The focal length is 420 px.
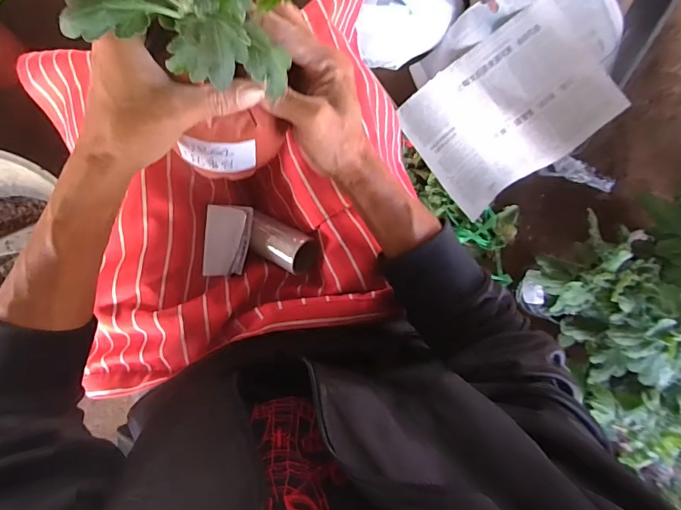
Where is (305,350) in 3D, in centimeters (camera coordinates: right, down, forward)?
(-3.4, 8.9, 38.7)

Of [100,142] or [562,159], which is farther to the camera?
[562,159]

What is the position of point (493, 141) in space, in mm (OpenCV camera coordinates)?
(303, -228, 865)

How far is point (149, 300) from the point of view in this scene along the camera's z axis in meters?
0.423

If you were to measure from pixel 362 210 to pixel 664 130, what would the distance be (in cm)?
89.7

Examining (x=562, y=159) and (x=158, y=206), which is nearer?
(x=158, y=206)

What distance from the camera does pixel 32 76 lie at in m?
0.436

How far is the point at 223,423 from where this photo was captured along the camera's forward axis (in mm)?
299

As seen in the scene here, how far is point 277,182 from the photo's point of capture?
18.27 inches

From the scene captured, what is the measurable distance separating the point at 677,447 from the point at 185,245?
670 mm

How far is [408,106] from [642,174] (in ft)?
1.728

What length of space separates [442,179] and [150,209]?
0.612 m

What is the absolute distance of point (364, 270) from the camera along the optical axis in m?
0.439

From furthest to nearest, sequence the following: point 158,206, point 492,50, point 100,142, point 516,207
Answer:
point 516,207 > point 492,50 > point 158,206 > point 100,142

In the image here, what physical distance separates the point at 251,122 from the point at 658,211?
0.788m

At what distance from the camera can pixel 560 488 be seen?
25.5cm

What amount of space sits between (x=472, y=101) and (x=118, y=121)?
72.5cm

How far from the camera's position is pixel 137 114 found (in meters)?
0.269

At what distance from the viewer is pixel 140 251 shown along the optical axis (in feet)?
1.364

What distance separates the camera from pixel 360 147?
34.2cm

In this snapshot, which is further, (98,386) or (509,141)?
(509,141)

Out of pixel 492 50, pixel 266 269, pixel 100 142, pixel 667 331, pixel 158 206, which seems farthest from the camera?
pixel 492 50

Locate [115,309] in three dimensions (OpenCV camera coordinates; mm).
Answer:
(-237, 57, 422)
